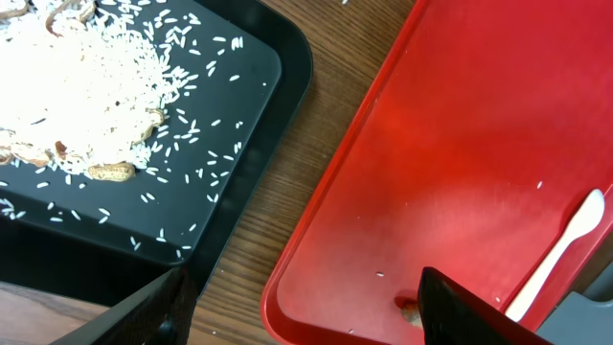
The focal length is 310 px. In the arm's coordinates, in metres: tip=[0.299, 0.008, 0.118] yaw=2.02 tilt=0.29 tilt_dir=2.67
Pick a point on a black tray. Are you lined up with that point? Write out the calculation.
Black tray: pixel (56, 263)
Spot straight below the gripper: (261, 170)
Gap right in the picture ≈ -0.124 m
Gap up in the picture ≈ -0.043 m
Picture right, in the arm's axes = (cos(yaw), sin(yaw)) = (cos(2.02), sin(2.02)) = (-0.434, 0.901)
Picture up, in the arm's axes = (-sin(yaw), cos(yaw)) = (-0.901, -0.434)
Move = gap right * picture right + gap up * picture up = -0.124 * (-0.434, 0.901) + (-0.043) * (-0.901, -0.434) = (0.093, -0.093) m
New position = tip + move = (0.299, 0.008) + (0.093, -0.093) = (0.392, -0.085) m
Distance to move = sqrt(0.093^2 + (-0.093)^2) = 0.132 m
Lined up (within 0.02 m)? 0.132 >= 0.02, so no
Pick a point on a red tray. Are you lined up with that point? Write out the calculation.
Red tray: pixel (473, 158)
Spot straight below the gripper: (261, 170)
Gap right in the picture ≈ 0.174 m
Gap up in the picture ≈ 0.002 m
Picture right, in the arm's axes = (cos(yaw), sin(yaw)) = (cos(2.02), sin(2.02)) = (-0.434, 0.901)
Picture up, in the arm's axes = (-sin(yaw), cos(yaw)) = (-0.901, -0.434)
Move = gap right * picture right + gap up * picture up = 0.174 * (-0.434, 0.901) + 0.002 * (-0.901, -0.434) = (-0.077, 0.156) m
New position = tip + move = (0.299, 0.008) + (-0.077, 0.156) = (0.222, 0.164) m
Distance to move = sqrt((-0.077)^2 + 0.156^2) = 0.174 m
Lined up (within 0.02 m)? 0.174 >= 0.02, so no
